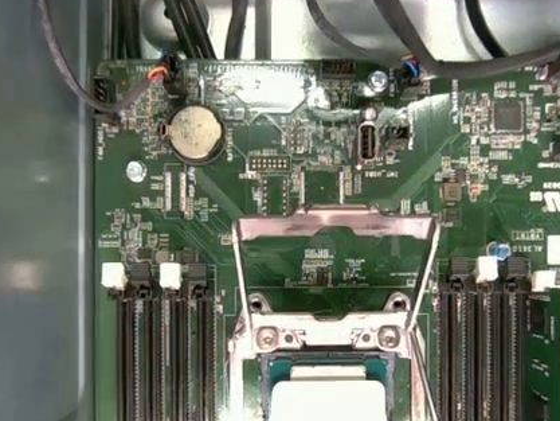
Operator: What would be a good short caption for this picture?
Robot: Inside a computer, seen from above
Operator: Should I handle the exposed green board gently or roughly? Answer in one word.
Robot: Gently
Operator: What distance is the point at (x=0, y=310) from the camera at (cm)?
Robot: Roughly 15.0 cm
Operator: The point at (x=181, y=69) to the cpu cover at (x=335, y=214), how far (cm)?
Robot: Roughly 9.7 cm
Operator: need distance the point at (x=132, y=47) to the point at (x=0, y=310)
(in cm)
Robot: Roughly 12.6 cm
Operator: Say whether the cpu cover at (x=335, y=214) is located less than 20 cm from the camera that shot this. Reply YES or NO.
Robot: YES
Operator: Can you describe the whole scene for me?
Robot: This is a top-down view of a green circuit board sitting inside a metal case. A metal frame surrounds a socket near the bottom center, with rows of long dark slots on both sides. A round coin-like battery sits toward the upper left, and dark cables run along the top.
